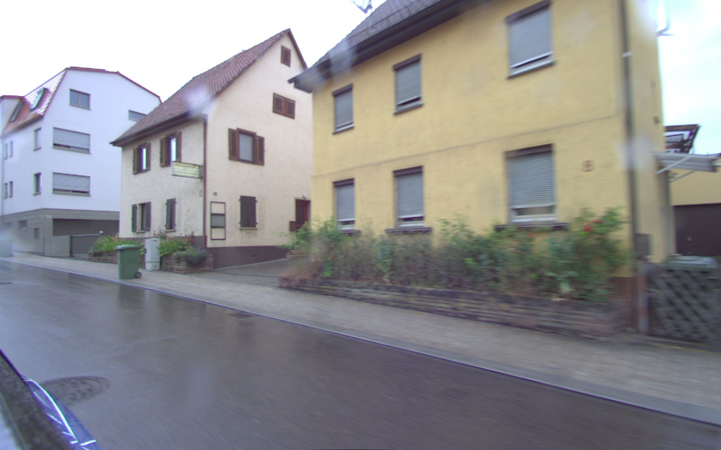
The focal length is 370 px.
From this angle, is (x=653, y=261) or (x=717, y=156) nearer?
(x=653, y=261)

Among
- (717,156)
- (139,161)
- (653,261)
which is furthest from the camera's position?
(139,161)

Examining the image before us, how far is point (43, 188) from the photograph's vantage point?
77.2ft

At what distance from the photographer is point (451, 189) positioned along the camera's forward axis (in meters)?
7.52

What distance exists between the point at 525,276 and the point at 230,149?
12.2 m

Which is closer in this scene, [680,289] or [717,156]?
[680,289]

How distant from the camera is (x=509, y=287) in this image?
6054 millimetres

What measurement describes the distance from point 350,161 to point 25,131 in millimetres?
27588

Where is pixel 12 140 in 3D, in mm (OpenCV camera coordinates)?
(-24491, -5822, 26761)

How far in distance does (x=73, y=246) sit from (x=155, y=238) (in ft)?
31.1

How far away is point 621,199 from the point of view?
547cm

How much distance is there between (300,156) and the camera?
1790 centimetres

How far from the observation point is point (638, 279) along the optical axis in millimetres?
5284

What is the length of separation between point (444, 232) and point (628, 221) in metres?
3.23

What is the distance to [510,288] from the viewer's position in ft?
21.2

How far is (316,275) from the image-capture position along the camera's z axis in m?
9.19

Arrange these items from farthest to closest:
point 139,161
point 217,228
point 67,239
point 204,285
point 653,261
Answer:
point 67,239, point 139,161, point 217,228, point 204,285, point 653,261

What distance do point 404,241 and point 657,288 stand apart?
4322mm

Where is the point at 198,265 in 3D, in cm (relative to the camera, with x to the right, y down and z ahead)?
(-554, 143, 1332)

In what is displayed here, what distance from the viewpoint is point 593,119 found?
18.9ft

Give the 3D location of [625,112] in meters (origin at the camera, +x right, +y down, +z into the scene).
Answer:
(3.96, -1.58, 5.48)

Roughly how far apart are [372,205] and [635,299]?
5.33 metres

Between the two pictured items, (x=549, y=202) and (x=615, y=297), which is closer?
(x=615, y=297)
